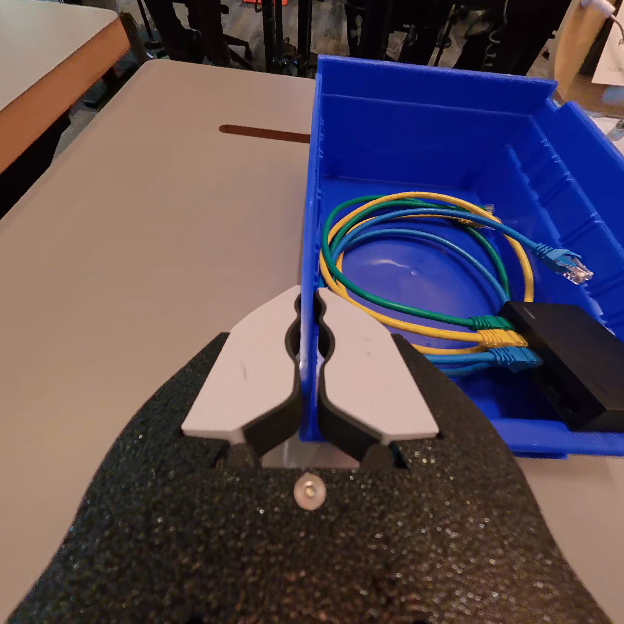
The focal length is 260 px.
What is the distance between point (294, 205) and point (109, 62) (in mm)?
346

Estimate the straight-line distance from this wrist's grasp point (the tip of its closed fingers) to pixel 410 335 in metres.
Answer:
0.11

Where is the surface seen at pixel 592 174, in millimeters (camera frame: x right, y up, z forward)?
(206, 101, 192)

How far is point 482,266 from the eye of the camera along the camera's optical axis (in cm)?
23.5

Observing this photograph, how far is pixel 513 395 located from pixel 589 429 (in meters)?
0.06

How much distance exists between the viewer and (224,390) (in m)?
0.07

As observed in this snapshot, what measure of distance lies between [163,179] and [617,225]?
0.39 m

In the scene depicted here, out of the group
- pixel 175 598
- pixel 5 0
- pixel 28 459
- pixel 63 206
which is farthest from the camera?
pixel 5 0

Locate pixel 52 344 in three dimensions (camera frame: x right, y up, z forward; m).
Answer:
(-0.190, -0.024, 0.192)

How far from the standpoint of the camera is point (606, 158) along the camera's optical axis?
18.5cm

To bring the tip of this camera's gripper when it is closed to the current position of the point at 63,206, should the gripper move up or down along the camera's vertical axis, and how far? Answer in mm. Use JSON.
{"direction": "up", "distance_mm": 92}

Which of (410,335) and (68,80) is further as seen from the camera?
(68,80)

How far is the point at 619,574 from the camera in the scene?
153mm

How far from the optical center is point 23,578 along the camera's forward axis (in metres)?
0.13

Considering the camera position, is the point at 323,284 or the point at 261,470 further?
the point at 323,284

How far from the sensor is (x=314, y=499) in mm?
52

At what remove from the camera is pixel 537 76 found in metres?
2.20

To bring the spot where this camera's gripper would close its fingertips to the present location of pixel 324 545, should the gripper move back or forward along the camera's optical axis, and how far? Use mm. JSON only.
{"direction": "back", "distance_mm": 101}

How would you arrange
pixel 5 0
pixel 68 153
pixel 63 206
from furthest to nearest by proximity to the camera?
pixel 5 0, pixel 68 153, pixel 63 206

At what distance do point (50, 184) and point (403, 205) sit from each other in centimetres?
36.2

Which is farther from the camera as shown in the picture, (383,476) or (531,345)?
(531,345)

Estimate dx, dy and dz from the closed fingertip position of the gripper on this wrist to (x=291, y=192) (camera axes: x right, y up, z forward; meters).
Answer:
(-0.022, 0.122, 0.147)

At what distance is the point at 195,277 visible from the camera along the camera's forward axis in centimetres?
22.9

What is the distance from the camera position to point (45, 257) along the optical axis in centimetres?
22.6

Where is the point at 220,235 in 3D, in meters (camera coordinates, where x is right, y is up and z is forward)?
(-0.088, 0.074, 0.254)

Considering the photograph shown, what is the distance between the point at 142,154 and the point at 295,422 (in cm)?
36.5

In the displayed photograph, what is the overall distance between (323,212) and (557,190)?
198 millimetres
